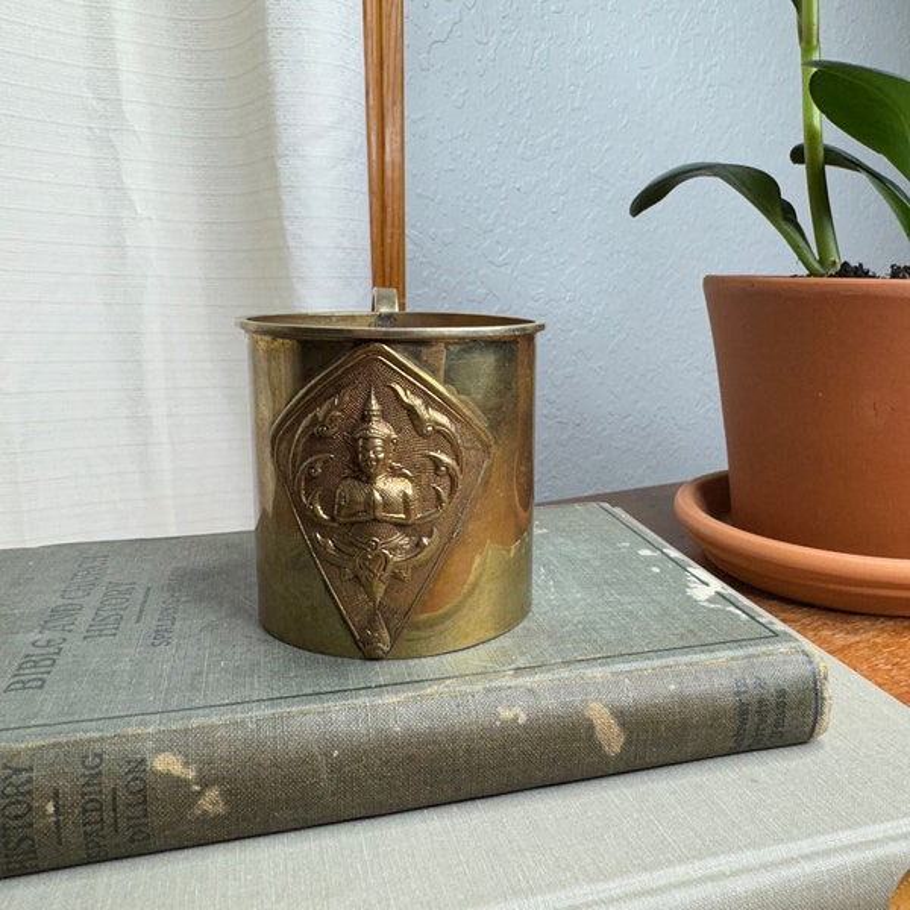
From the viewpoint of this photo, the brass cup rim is 399 millimetres away.
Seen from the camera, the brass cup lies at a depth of 330 millimetres.
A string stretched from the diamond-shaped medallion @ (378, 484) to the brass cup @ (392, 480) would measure 4 millimetres.
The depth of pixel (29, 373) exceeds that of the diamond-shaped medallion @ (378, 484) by 150 millimetres.
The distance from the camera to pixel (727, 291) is 420 millimetres.
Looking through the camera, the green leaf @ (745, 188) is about 438 millimetres away.
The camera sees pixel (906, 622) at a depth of 406 millimetres.
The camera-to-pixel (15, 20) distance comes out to 446 millimetres.
